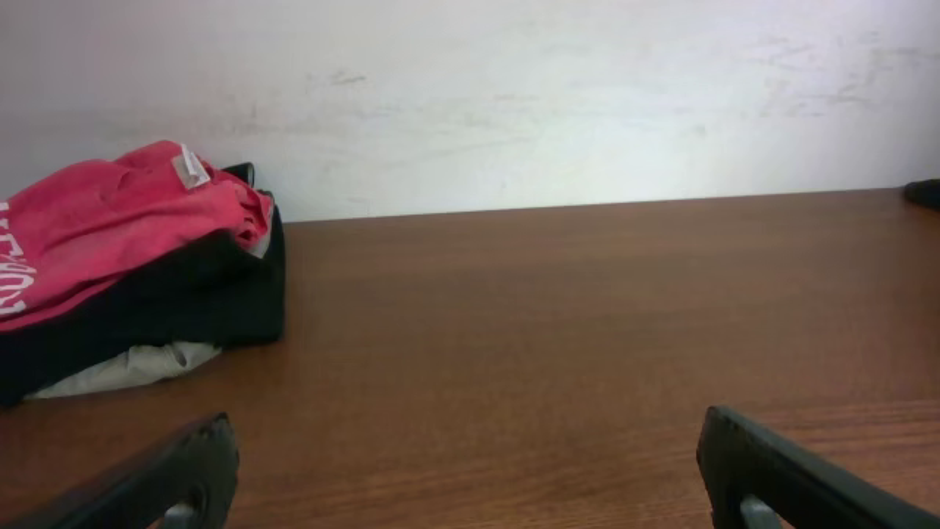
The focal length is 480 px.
Is the white cloth near 149,365 within a radius of 0.23 m around the gripper fingertips? (yes/no) no
How far to the side of the end effector does the dark garment near 203,296 lie in m? left: 0.215 m
